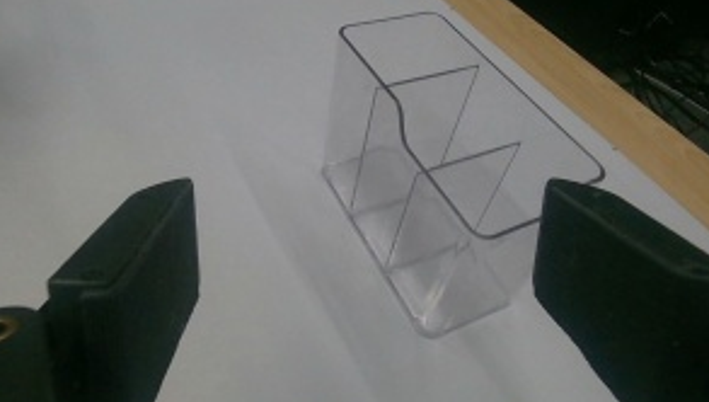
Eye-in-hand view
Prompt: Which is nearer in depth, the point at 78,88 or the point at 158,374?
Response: The point at 158,374.

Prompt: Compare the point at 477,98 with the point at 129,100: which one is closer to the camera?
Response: The point at 477,98.

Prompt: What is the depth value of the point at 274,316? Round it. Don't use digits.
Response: Twenty-seven centimetres.

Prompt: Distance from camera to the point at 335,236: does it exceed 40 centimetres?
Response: No.

